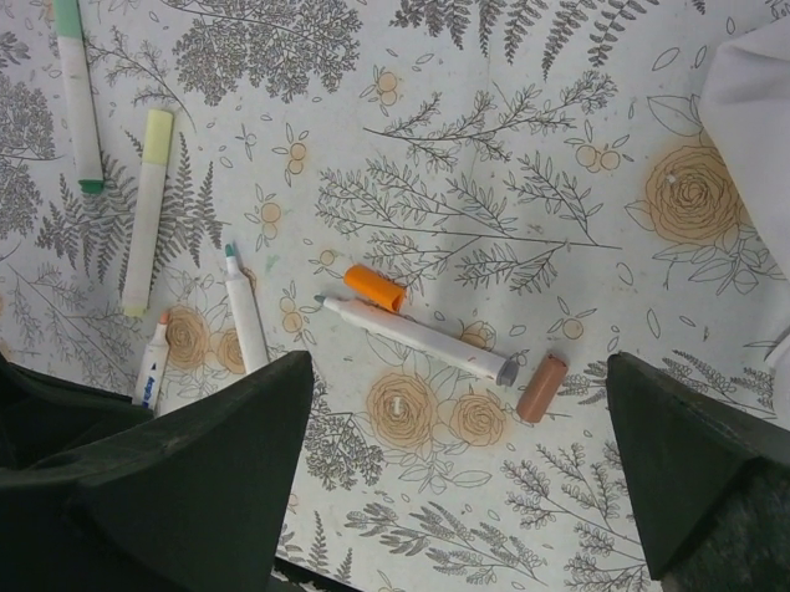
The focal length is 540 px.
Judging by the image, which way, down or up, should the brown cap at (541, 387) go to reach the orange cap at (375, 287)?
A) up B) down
A)
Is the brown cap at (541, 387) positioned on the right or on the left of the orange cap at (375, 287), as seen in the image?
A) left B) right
B)
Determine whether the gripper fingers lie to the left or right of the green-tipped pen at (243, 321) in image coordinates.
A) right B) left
A)
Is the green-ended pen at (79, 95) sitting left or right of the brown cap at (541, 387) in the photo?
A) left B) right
A)
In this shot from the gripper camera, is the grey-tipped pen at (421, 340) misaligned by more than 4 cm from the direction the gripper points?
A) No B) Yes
B)
